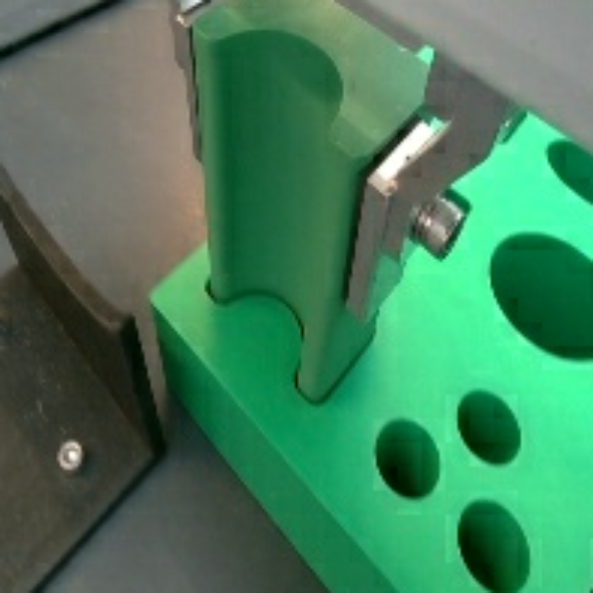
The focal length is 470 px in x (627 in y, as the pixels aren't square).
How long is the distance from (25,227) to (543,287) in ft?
0.769

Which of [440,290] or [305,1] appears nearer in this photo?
[305,1]

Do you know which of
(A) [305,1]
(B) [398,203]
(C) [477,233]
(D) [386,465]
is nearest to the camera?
(B) [398,203]

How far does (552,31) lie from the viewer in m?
0.066

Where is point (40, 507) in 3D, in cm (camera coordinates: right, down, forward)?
(-10.3, 6.4, 18.2)

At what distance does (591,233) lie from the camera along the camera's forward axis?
0.720 feet

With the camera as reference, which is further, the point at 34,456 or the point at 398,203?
the point at 34,456

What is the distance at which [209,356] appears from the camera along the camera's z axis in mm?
172

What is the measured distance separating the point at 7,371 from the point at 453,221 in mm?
202

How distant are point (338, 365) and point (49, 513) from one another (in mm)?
124

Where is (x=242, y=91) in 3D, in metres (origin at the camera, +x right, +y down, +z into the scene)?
(-0.016, -0.045, 0.138)

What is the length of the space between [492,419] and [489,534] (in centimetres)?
3.1

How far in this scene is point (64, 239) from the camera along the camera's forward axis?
10.33 inches

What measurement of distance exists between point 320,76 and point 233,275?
72 millimetres

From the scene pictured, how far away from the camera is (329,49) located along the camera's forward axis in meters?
0.124

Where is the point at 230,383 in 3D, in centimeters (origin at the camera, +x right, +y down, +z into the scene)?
(-2.4, 2.3, 16.7)

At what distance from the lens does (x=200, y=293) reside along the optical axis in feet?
0.612

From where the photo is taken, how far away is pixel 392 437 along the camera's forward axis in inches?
6.77

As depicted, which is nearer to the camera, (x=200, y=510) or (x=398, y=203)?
(x=398, y=203)

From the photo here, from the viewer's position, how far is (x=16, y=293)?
0.762 feet

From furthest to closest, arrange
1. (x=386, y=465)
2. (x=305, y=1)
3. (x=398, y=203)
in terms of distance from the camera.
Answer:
(x=386, y=465)
(x=305, y=1)
(x=398, y=203)

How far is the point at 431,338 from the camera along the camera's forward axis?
184mm
